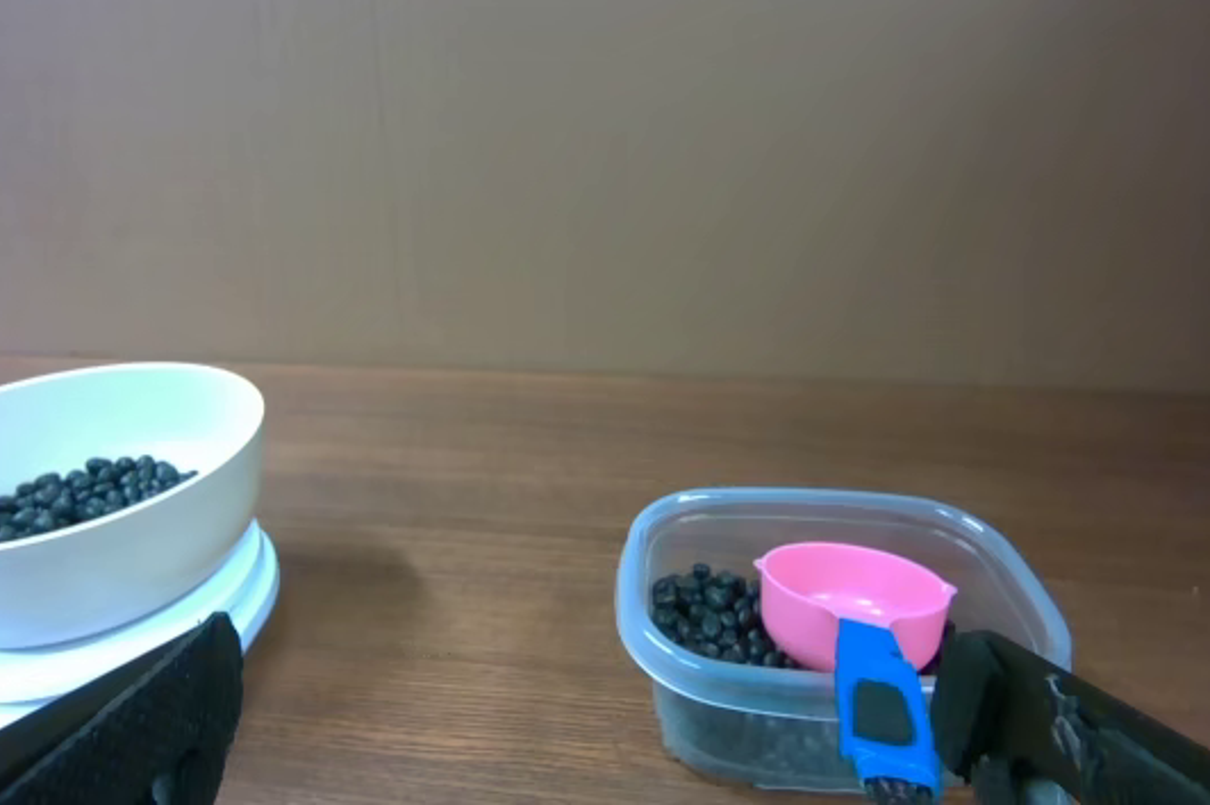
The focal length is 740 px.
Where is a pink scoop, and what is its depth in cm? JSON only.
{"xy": [831, 581], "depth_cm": 31.7}
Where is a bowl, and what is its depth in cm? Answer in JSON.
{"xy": [39, 590], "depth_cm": 26.4}
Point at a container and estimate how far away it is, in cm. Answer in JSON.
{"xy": [747, 715], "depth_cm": 25.2}
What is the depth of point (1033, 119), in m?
0.53
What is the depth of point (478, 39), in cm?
53.4
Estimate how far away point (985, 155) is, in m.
0.54
